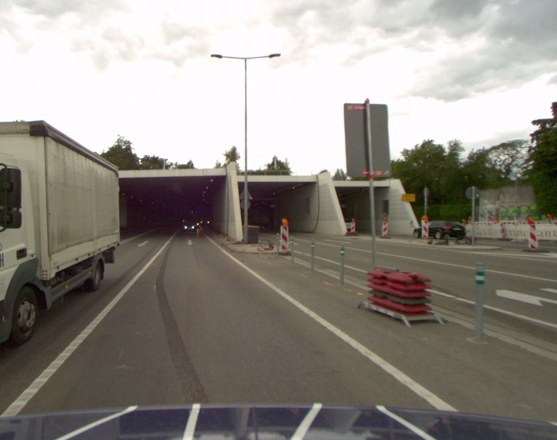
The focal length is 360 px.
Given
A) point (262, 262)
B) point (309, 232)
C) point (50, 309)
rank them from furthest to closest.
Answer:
point (309, 232)
point (262, 262)
point (50, 309)

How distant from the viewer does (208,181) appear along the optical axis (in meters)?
35.0

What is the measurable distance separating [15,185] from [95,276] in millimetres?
3933

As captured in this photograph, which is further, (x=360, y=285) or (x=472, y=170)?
(x=472, y=170)

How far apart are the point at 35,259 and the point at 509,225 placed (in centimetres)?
3504

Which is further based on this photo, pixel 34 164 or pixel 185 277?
pixel 185 277

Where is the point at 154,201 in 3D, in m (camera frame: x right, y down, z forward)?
(-24.33, -3.62, 65.97)

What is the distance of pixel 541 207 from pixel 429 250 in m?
19.0

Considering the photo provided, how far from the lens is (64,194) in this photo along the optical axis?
5267 millimetres

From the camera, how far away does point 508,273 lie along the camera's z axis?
1178cm

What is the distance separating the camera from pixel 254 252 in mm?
16998

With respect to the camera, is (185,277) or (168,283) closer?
(168,283)

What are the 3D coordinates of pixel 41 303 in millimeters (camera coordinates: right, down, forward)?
(-3547, 1259, 4706)

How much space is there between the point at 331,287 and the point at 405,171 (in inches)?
1973

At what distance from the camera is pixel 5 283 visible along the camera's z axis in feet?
11.9

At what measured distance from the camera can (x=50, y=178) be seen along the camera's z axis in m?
4.68

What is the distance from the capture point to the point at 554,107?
29.2 m

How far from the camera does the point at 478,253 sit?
58.8 ft

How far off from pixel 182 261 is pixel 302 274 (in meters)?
5.52

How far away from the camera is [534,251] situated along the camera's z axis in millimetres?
17658

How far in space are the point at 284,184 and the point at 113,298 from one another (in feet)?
112

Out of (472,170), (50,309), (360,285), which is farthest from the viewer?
(472,170)

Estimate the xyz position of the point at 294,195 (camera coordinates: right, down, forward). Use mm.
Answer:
(1476, -3088, 46896)
